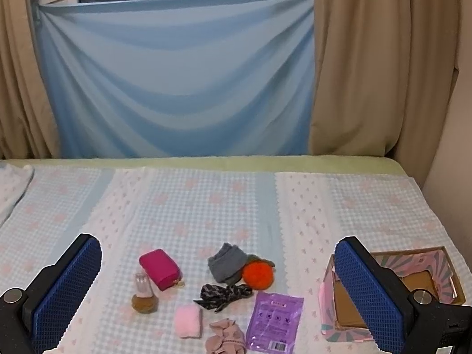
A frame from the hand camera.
Please work out how wide the orange pompom is. Report lengths in cm. Roughly is fine. I'd estimate 7 cm.
From this vantage point, how far off is the magenta pouch? Report lengths in cm. Roughly is fine. Roughly 59 cm from the viewpoint.
Distance of the dark patterned scrunchie @ (224, 294) relative to the purple packet @ (275, 322)? Report lengths in cm. Roughly is fine. About 13 cm apart.
Estimate depth: the bed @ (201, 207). Report lengths in cm. Roughly is fine. 83 cm, roughly.
Give me the direct distance from the pink soft block @ (188, 321) to the small perfume bottle @ (143, 294). Report lengths in cm. Roughly is fine. Around 12 cm.
What distance is there between the grey cloth @ (227, 264) and the orange pompom @ (258, 273)? Report lengths in cm. Roughly is fine. Roughly 8 cm.
